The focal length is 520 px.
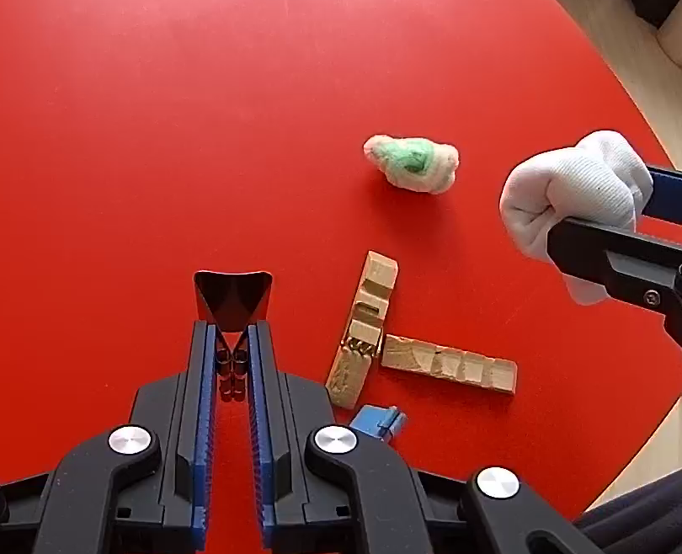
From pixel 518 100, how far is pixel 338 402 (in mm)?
189

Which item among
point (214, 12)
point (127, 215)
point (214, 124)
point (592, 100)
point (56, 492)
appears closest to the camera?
point (56, 492)

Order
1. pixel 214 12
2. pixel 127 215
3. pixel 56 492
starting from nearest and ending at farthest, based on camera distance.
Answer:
1. pixel 56 492
2. pixel 127 215
3. pixel 214 12

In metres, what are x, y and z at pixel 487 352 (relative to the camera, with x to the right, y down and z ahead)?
(0.059, 0.031, 0.200)

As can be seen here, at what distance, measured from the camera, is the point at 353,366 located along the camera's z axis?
0.575ft

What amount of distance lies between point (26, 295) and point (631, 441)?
10.29 inches

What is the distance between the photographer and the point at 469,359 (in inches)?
7.53

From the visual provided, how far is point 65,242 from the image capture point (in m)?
0.163

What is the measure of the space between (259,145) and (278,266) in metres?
0.052

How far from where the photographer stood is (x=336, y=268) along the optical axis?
7.59 inches

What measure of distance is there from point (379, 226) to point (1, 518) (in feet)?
0.555

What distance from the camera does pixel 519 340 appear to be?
0.207m

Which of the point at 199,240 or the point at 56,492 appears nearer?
the point at 56,492

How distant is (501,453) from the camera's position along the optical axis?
0.187m

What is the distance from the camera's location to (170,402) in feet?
0.289

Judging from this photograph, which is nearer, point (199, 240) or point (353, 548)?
point (353, 548)

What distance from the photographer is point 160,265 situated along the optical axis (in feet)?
0.565

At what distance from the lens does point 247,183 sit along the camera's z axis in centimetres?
19.4

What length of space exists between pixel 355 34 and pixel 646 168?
157 mm

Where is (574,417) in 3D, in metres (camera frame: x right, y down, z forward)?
(0.103, 0.062, 0.203)

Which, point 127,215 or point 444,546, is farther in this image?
point 127,215

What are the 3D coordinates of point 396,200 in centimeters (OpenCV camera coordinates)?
(2.3, -3.1, 21.2)

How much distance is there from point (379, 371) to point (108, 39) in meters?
0.182
